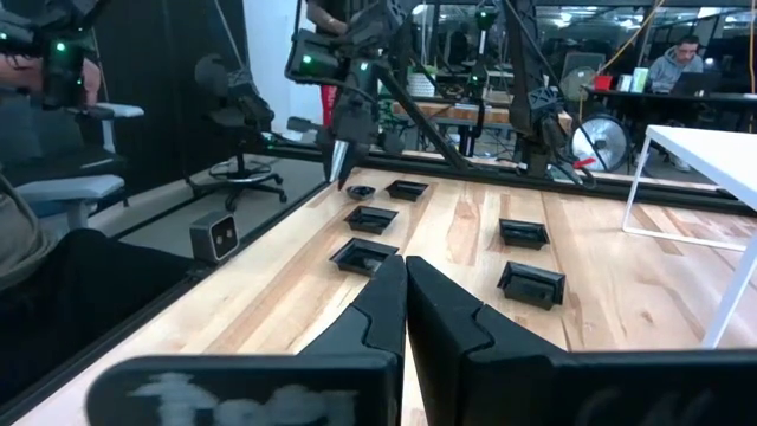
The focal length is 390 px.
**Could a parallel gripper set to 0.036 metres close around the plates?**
No

